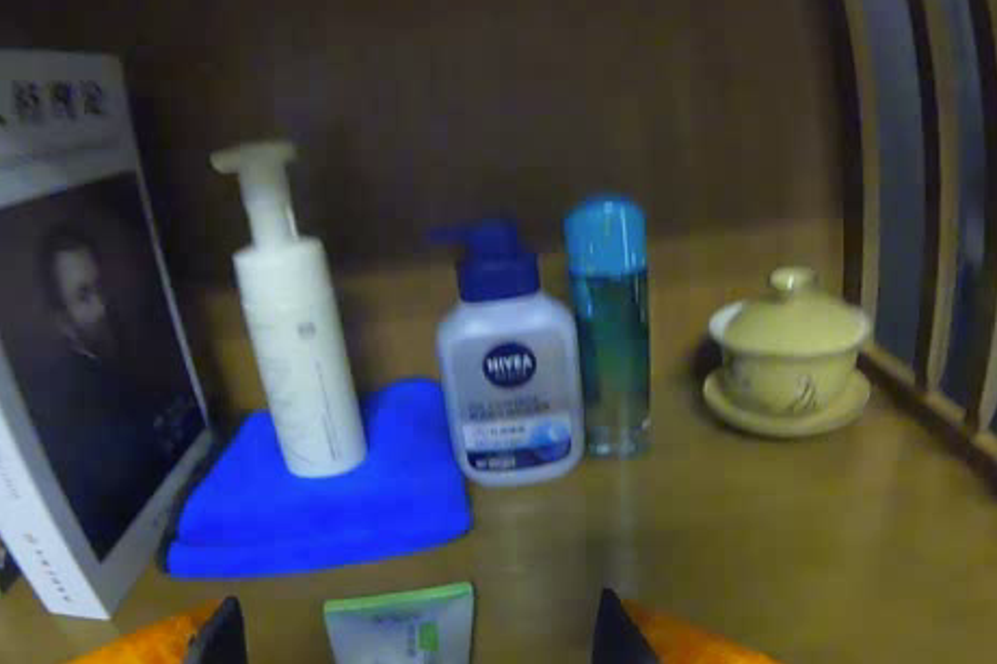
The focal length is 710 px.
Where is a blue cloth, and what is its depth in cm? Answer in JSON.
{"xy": [273, 524], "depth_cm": 28.6}
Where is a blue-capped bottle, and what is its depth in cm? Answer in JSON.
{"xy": [600, 221], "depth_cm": 29.2}
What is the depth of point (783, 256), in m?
0.39
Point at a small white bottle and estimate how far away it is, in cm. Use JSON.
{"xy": [513, 399], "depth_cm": 30.5}
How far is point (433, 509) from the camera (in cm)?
28.8
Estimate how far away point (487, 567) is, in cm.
27.2
